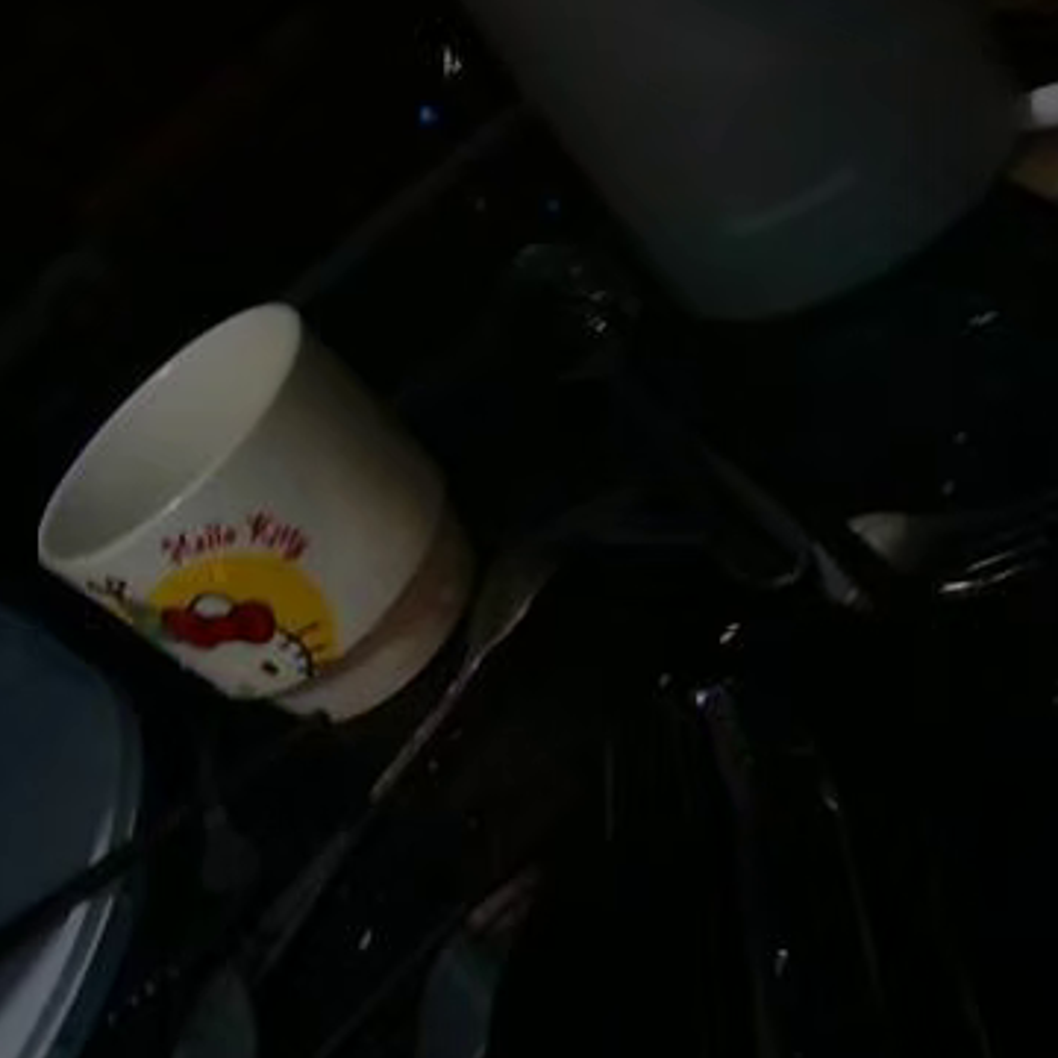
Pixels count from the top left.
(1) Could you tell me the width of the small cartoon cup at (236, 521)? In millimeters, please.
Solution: 111 millimeters
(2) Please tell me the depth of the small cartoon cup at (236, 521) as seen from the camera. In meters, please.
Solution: 0.271 meters
